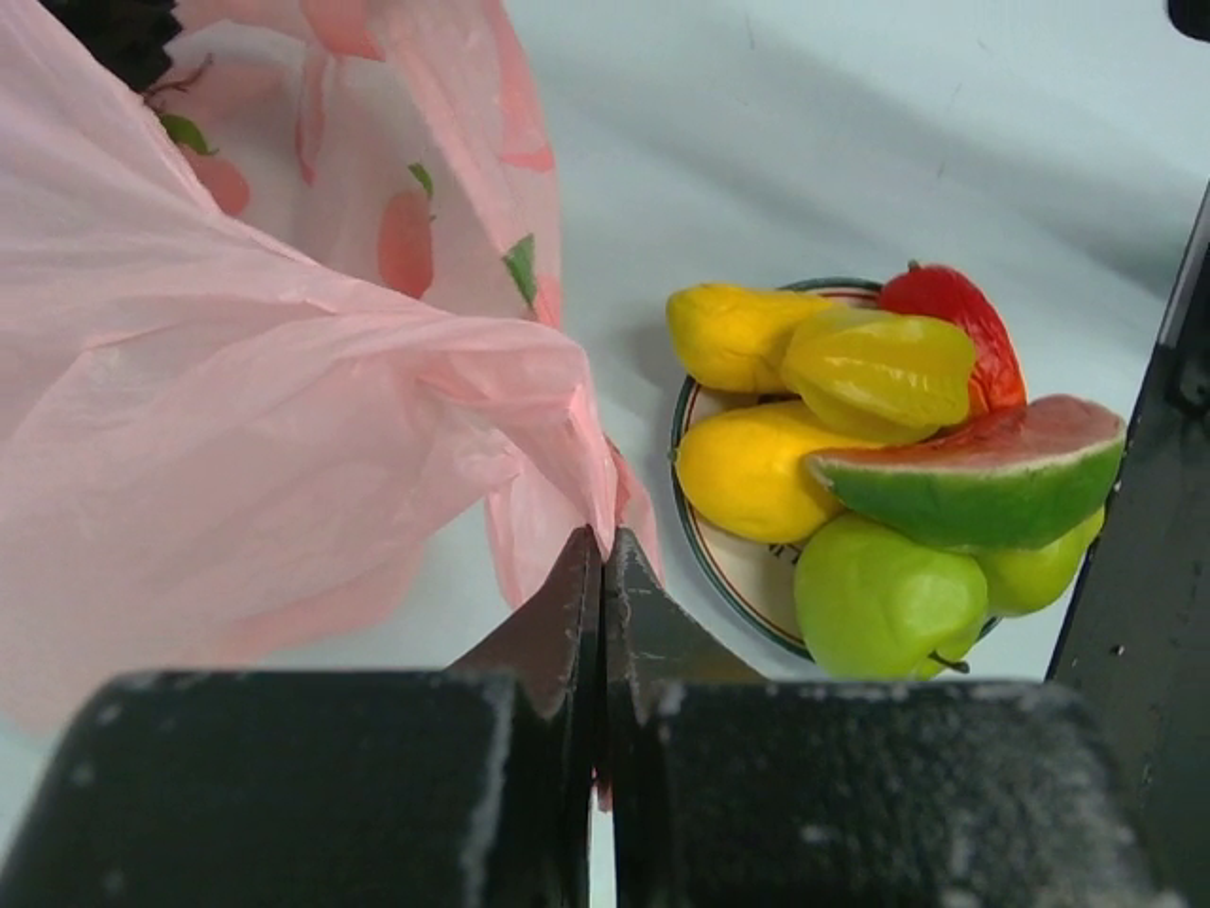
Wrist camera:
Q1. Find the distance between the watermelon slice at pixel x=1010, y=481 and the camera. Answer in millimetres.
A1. 274 millimetres

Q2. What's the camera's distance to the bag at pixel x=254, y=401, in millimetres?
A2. 221 millimetres

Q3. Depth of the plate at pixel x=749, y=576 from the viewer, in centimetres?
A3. 35.6 centimetres

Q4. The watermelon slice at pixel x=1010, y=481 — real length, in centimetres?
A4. 10.1 centimetres

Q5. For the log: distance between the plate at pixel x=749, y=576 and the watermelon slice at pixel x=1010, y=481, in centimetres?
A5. 12.6 centimetres

